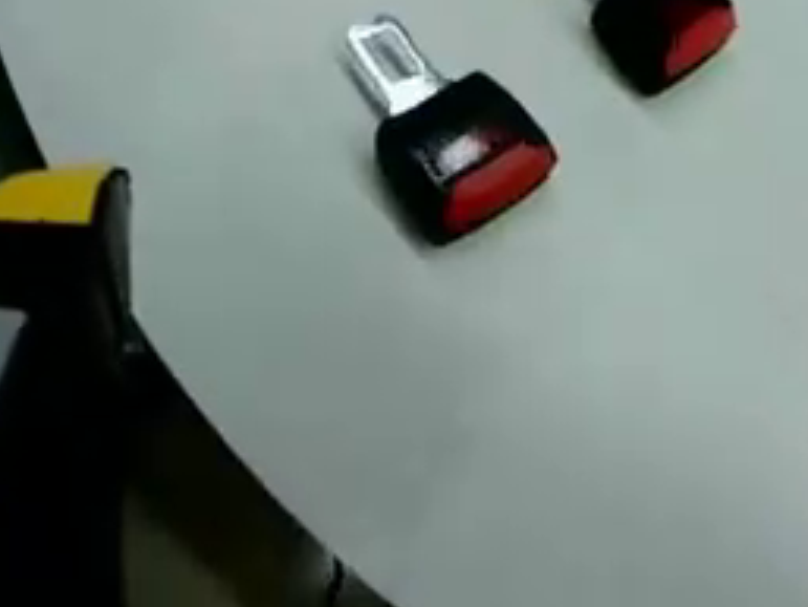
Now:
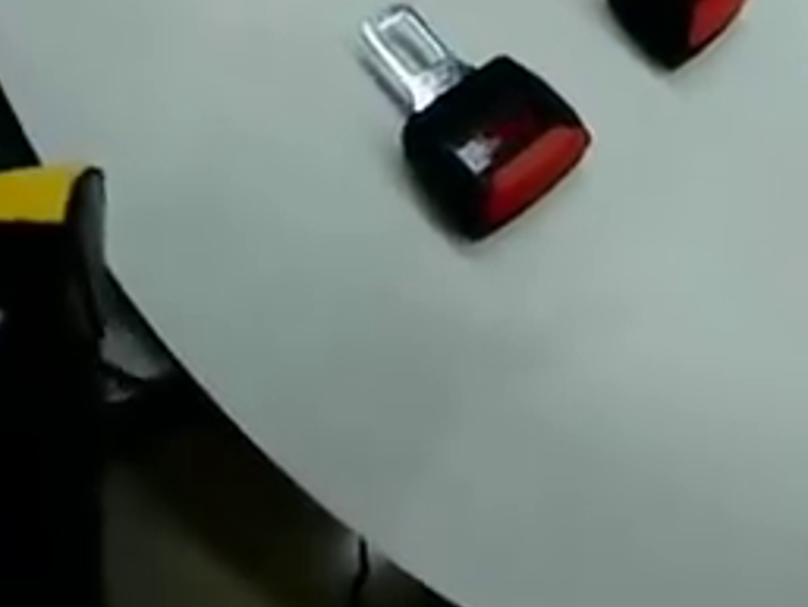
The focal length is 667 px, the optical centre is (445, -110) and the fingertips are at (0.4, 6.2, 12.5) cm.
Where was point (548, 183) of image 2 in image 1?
[514, 197]
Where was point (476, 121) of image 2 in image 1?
[447, 131]
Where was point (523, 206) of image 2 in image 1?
[487, 217]
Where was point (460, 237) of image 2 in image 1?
[422, 242]
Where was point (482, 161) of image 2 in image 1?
[448, 171]
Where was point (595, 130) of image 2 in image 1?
[562, 150]
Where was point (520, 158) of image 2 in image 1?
[485, 171]
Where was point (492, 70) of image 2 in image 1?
[467, 84]
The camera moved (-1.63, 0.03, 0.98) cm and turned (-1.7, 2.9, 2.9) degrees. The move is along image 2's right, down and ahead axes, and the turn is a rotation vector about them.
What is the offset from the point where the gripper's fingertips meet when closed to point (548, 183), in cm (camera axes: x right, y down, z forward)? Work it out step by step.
In image 1: (514, 197)
Lens distortion: large, but it mostly cancels out here
Without the rotation = (514, 197) rotated by (1.7, -2.9, -2.9) degrees = (494, 169)
Shift in x = 494 - 548 = -54 px
Pixels from centre = 494 - 445 = 49 px
Depth = (focal length * move right - pixels from centre * move ahead) / shift = (667 * (-1.63) - 49 * 0.98) / (-54) = (-1087.21 - 48.02) / (-54) = -1135.23 / (-54) = 21.0 cm
Right of the camera: about 3.5 cm
Down from the camera: about 10.1 cm
From the fingertips = (right, down, depth) - fingertips = (3.5, 10.1, 21.0) - (0.4, 6.2, 12.5) = (3.1, 3.9, 8.5) cm
Would the fingertips close on that exact spot? no
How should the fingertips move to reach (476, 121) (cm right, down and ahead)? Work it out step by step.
In image 1: (447, 131)
Lens distortion: small
Without the rotation = (447, 131) rotated by (1.7, -2.9, -2.9) degrees = (425, 109)
Shift in x = 425 - 476 = -51 px
Pixels from centre = 425 - 445 = -20 px
Depth = (focal length * move right - pixels from centre * move ahead) / shift = (667 * (-1.63) - (-20) * 0.98) / (-51) = (-1087.21 - (-19.6)) / (-51) = -1067.61 / (-51) = 20.9 cm
Right of the camera: about 1.0 cm
Down from the camera: about 7.6 cm
From the fingertips = (right, down, depth) - fingertips = (1.0, 7.6, 20.9) - (0.4, 6.2, 12.5) = (0.6, 1.4, 8.4) cm
Would the fingertips close on that exact spot? no
